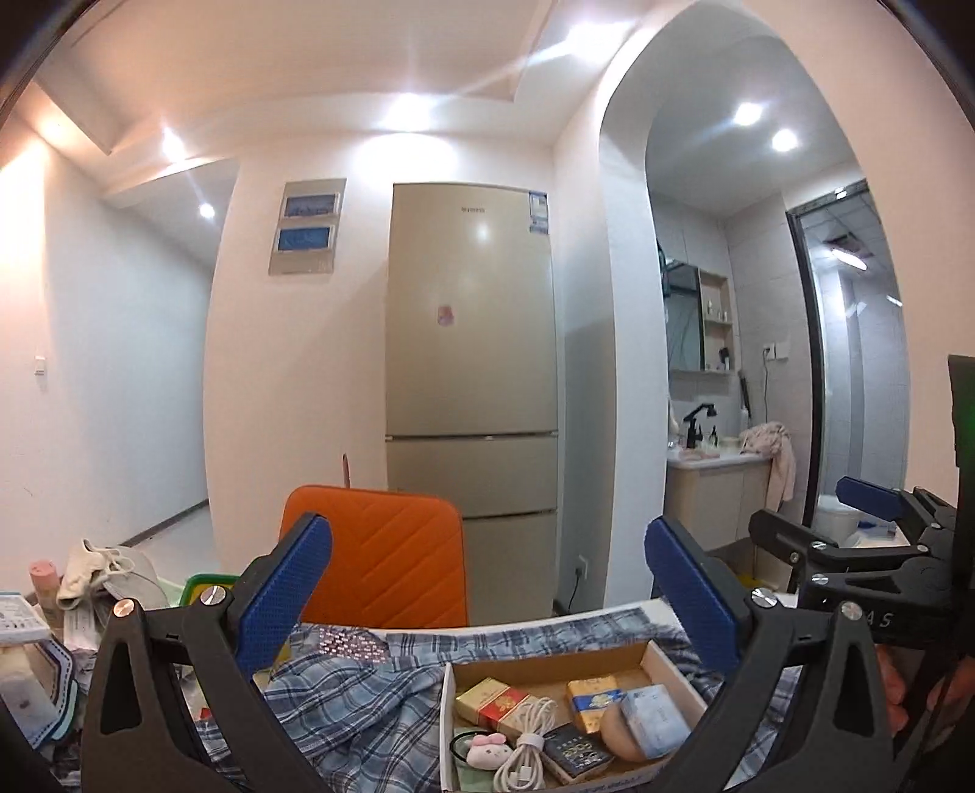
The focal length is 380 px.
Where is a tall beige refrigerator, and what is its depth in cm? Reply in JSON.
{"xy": [472, 403], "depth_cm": 108.3}
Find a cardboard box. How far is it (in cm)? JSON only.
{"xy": [638, 665], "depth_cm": 35.0}
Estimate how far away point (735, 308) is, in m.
1.892
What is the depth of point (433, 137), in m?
1.545
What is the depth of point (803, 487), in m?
1.411
